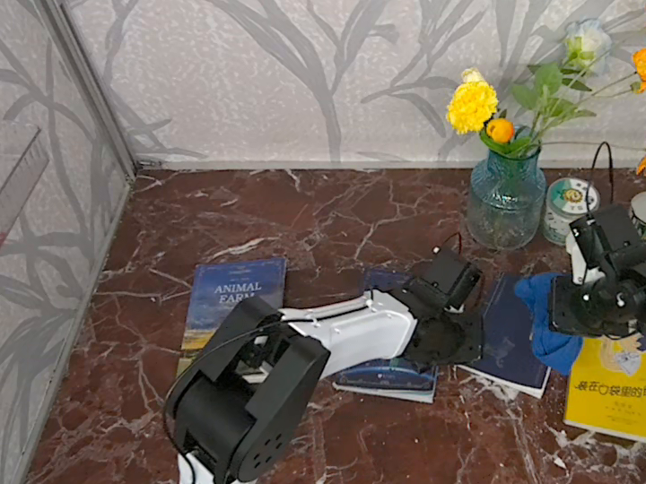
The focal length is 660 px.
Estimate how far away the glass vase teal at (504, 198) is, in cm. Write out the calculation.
Edge pixels: (465, 198), (542, 198)
Actual span ≈ 12.1 cm
Span in the image = 542 - 465 = 77 px
Distance = focal length * actual span / span in the image = 660 * 12.1 / 77 = 103.7 cm
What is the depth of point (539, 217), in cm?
110.7
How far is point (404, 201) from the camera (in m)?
1.189
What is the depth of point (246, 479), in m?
0.531
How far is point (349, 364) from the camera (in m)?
0.636
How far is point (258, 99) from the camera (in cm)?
116.4
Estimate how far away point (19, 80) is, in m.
0.952
